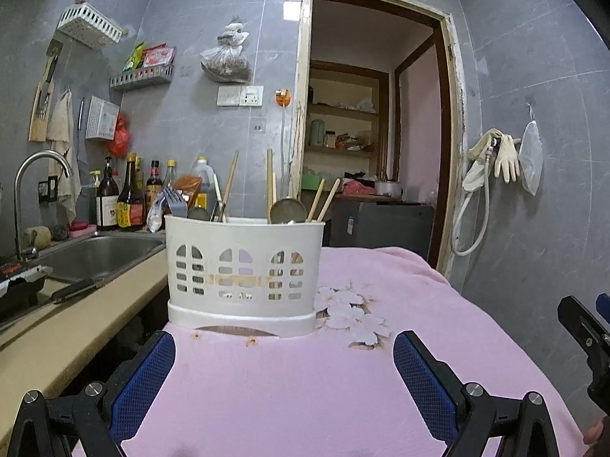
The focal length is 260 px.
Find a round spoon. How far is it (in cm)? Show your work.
Pixel: (289, 211)
Edges: (269, 211), (305, 209)
Span in pixels = √((305 − 269)² + (211 − 209)²) = 36 px
Real span ≈ 4.3 cm
Depth = focal length × real span ÷ span in pixels = 260 × 4.3 ÷ 36 = 31.1 cm
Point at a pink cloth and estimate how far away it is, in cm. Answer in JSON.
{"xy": [280, 417], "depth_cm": 17.3}
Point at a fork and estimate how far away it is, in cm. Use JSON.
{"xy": [173, 202], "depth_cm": 31.2}
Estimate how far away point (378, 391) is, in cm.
20.2
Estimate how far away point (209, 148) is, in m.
0.887
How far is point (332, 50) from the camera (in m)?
1.745
